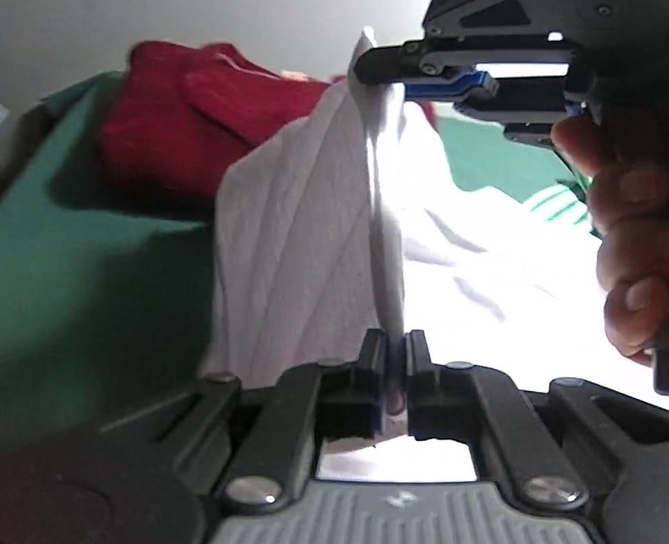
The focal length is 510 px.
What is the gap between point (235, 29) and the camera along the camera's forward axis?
0.485 meters

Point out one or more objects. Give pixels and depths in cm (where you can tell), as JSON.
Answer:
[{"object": "red garment", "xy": [186, 119], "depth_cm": 34.1}, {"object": "white garment", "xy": [315, 229]}]

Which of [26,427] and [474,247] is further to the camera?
[474,247]

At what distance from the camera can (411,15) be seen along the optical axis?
0.480 metres

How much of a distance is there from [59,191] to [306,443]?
1.174 feet

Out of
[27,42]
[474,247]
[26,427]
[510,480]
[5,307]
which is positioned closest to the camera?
[510,480]

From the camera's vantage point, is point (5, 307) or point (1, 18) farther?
point (1, 18)

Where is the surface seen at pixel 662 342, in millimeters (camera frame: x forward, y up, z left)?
(109, -20, -81)

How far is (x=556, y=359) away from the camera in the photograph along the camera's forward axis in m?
0.289

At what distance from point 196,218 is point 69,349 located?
0.447ft

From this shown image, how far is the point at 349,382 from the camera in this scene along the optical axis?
111mm

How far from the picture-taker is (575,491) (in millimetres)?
60

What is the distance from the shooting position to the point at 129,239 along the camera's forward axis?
13.15 inches

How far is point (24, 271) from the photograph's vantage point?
29.5cm

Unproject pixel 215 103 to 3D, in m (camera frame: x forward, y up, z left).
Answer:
(0.351, 0.119, 0.089)

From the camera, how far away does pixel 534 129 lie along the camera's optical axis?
193 mm

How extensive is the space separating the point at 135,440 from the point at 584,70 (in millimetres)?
152

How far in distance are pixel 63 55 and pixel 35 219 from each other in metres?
0.271
